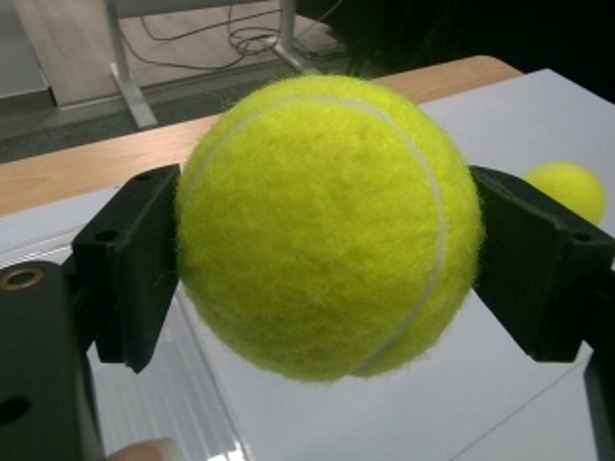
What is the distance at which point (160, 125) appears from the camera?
1601mm

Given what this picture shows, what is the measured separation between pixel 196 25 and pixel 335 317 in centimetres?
253.3

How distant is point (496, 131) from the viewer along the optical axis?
18.74 inches

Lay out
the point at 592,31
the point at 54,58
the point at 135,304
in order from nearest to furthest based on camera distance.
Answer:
the point at 135,304 → the point at 592,31 → the point at 54,58

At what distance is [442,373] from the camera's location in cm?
26.5

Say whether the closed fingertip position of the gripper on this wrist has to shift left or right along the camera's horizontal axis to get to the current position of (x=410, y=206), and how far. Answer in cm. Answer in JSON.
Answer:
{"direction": "right", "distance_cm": 1.9}

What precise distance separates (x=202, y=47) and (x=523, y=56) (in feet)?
4.884

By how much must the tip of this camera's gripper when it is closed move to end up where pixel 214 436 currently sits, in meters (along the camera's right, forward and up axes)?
(-0.052, 0.115, -0.116)

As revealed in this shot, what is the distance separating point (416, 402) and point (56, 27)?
253.6cm

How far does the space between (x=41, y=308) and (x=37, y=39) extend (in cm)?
246.7

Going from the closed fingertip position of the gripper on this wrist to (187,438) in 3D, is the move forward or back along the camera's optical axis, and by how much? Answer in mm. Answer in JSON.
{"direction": "forward", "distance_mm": 113}

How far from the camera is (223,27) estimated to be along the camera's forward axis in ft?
7.504

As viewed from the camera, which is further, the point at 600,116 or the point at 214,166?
the point at 600,116

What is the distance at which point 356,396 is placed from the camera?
24.8 centimetres

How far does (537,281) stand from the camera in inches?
3.33

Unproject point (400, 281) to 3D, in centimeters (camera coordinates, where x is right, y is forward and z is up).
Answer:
(1.8, 8.1, -1.0)

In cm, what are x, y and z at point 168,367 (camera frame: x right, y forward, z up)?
(-8.3, 24.6, -8.2)

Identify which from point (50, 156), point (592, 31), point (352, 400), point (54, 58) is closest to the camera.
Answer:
point (352, 400)

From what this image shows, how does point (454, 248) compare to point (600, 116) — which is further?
point (600, 116)

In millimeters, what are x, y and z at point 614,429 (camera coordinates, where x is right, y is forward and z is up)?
(49, 68, -32)

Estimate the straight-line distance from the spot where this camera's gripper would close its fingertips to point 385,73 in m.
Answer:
2.066

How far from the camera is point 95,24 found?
2.148 metres

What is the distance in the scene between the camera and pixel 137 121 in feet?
5.074

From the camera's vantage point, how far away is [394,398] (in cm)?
25.0

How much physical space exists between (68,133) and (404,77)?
4.556ft
